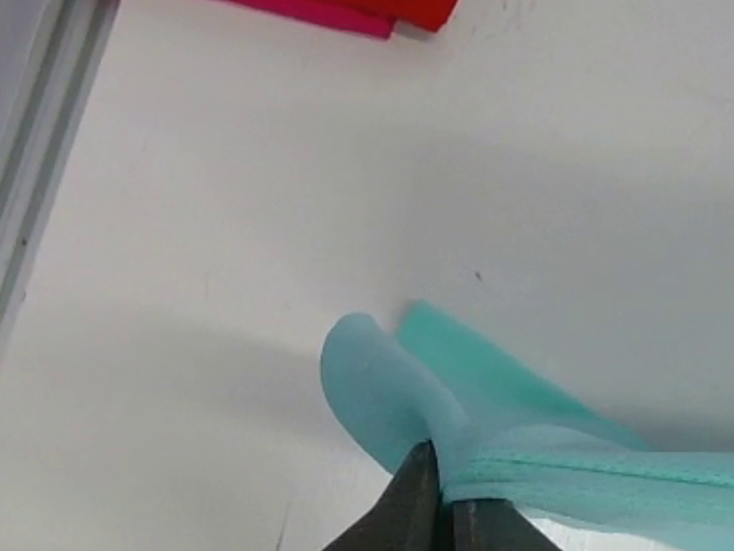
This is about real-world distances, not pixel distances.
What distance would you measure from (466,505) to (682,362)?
46.4cm

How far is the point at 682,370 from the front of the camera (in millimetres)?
520

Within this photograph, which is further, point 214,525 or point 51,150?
point 51,150

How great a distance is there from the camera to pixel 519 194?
1.824 ft

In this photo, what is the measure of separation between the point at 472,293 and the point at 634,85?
0.20 m

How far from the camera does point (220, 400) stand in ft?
1.75

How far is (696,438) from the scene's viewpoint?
0.51m

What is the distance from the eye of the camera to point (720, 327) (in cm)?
52.5

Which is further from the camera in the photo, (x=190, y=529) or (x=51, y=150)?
(x=51, y=150)

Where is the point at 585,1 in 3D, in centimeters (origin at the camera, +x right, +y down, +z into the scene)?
(16.1, -20.0, 59.0)

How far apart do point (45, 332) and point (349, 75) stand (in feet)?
0.89

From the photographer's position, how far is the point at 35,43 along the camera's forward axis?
2.020ft

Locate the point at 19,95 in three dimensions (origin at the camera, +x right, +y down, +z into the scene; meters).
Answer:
(-0.245, -0.125, 0.608)

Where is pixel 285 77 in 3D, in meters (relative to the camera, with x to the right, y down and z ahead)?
(-0.056, -0.137, 0.586)

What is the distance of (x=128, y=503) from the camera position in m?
0.52

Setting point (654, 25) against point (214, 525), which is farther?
point (654, 25)

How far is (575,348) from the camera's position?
1.730 feet

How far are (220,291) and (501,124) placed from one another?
0.747 ft

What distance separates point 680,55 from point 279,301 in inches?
13.41

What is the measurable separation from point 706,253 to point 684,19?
178 mm

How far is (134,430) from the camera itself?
53.0cm
